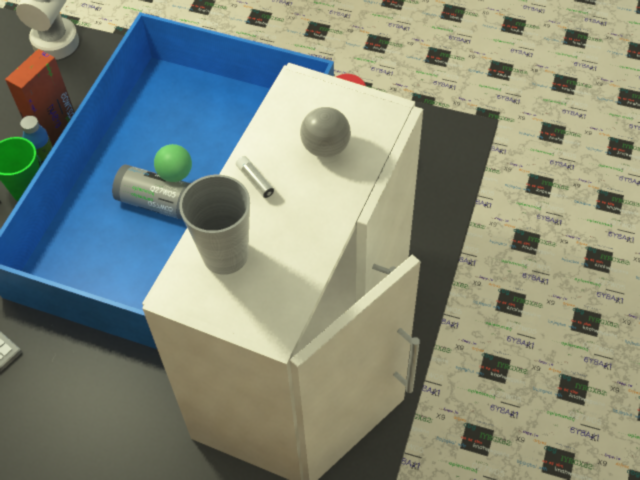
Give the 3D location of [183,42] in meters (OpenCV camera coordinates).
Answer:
(-0.267, -0.387, 1.903)

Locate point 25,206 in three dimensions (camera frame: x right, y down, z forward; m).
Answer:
(-0.504, -0.057, 1.663)

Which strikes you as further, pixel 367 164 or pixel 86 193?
pixel 86 193

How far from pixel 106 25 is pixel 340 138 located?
215.6 centimetres

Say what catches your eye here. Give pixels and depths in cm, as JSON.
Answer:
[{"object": "ball", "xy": [172, 163], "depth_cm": 168.5}]

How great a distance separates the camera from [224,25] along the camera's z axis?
10.437 feet

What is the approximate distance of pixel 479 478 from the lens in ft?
7.699

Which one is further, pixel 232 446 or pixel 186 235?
pixel 232 446

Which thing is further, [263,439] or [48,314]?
[48,314]

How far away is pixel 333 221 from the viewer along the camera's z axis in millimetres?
1238

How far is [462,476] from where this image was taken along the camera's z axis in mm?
2350

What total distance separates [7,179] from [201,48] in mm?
456

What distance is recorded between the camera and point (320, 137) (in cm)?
124.2

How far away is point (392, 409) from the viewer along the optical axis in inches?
61.15

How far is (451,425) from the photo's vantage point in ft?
7.942

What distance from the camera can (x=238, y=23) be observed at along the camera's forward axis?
3185 mm

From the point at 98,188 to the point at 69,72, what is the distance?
30.7 cm

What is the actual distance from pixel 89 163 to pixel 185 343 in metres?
0.733
